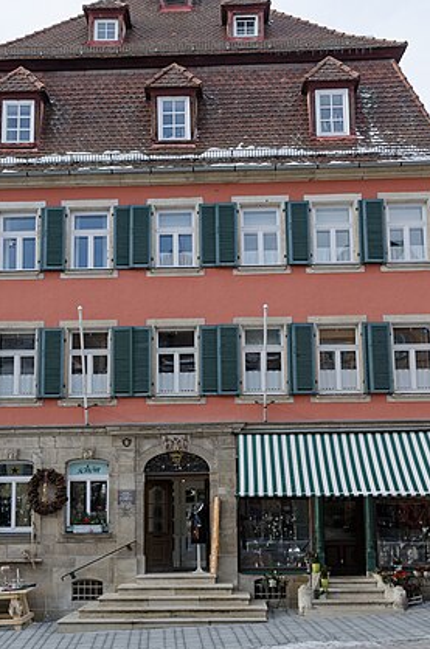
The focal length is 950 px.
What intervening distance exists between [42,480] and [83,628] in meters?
3.91

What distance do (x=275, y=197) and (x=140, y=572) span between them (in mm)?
9245

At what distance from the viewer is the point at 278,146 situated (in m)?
23.4

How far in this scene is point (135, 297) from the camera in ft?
73.6

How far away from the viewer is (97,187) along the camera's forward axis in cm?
2291

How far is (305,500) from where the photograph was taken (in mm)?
21829

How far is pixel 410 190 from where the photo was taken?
901 inches

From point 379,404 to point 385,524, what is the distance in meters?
2.74

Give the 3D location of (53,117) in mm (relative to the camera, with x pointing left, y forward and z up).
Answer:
(4075, 24186, 5222)

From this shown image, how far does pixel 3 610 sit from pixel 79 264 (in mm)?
8124

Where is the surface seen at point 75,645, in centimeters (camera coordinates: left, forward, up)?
(251, 1681, -575)

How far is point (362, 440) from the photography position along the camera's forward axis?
21464 mm

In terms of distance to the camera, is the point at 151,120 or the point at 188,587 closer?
the point at 188,587

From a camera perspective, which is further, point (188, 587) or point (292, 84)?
point (292, 84)

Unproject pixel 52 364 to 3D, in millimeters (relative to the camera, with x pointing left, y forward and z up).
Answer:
(3771, 21940, -916)

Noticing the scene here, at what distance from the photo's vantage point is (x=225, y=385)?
2183 cm

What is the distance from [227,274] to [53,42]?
902 centimetres

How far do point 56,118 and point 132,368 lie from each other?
6915 mm

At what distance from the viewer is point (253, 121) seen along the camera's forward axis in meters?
24.0

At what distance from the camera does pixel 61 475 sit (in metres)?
21.4
